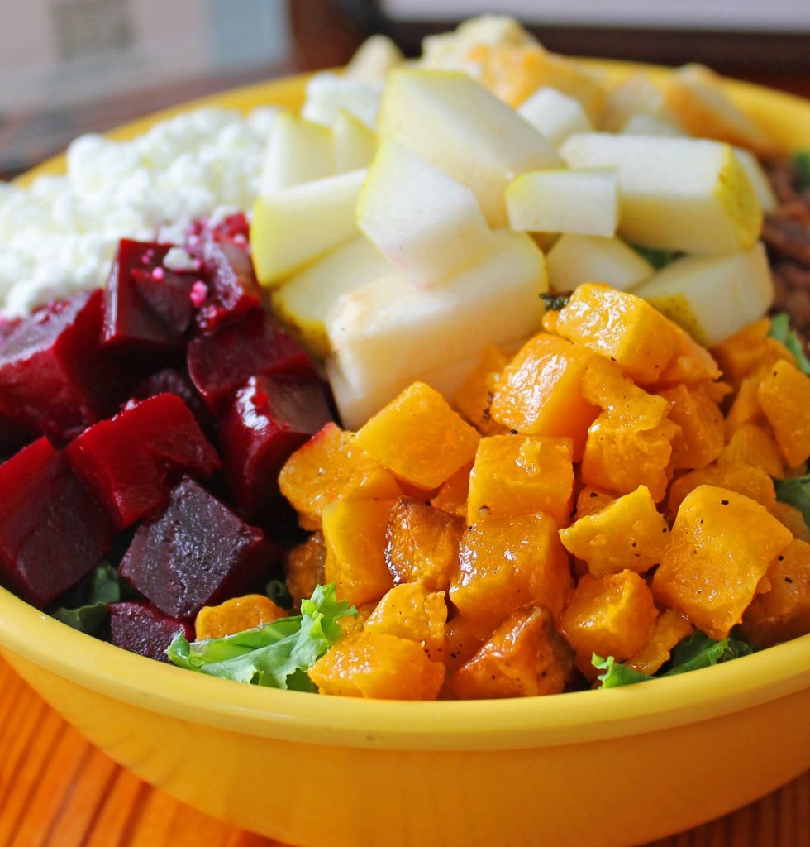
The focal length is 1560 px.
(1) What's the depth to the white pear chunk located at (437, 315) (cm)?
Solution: 28.3 cm
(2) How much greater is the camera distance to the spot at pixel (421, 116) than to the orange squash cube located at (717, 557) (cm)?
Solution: 6.5 cm
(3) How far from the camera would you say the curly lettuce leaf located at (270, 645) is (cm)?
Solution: 24.8 cm
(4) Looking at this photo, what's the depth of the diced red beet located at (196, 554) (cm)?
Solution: 26.5 cm
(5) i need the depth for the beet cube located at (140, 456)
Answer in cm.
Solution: 26.9 cm
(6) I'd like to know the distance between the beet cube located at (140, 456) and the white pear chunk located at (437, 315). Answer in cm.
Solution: 5.9 cm
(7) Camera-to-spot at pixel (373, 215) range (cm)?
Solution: 28.5 cm
